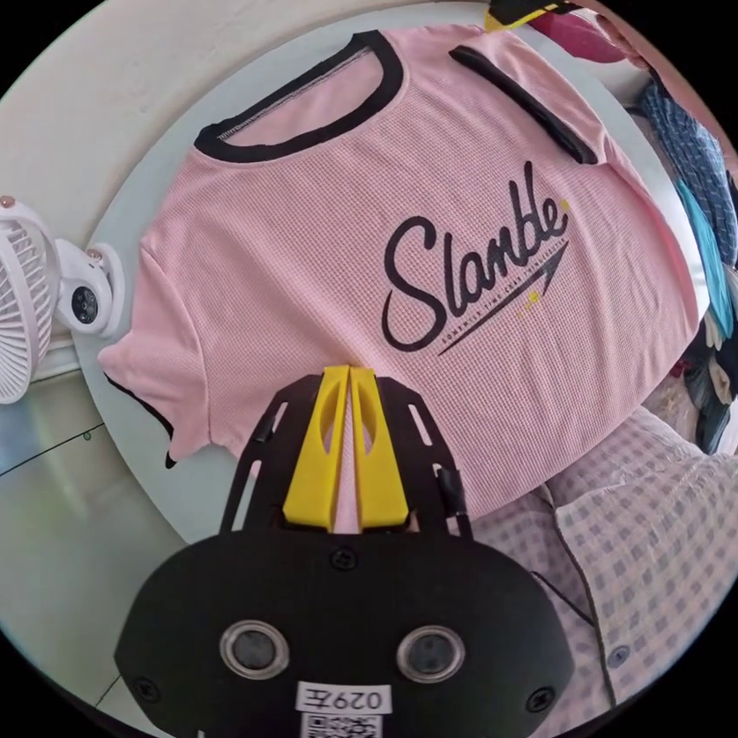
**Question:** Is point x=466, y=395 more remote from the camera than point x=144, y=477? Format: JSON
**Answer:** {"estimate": false}

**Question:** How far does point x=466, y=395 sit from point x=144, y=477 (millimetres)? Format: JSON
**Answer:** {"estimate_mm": 477}

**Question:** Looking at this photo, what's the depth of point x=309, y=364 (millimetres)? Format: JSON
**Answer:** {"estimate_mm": 202}

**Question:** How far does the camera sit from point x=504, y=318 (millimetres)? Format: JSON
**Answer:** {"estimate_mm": 184}

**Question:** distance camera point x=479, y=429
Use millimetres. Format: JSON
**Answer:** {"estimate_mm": 205}

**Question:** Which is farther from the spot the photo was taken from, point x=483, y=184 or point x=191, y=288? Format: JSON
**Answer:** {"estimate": "point x=191, y=288"}

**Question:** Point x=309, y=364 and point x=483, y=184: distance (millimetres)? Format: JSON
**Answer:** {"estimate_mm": 211}

